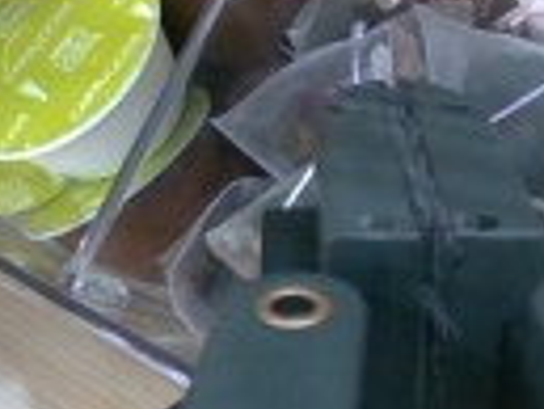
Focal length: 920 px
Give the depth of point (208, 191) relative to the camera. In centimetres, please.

Around 20.4 cm.

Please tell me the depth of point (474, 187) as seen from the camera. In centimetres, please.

Around 8.7 cm.

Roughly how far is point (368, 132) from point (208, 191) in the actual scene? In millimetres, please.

Around 105 mm.

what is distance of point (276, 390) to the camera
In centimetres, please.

Around 6.3 cm.

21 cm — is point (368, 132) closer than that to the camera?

Yes.

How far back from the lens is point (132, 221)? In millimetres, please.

Around 199 mm.

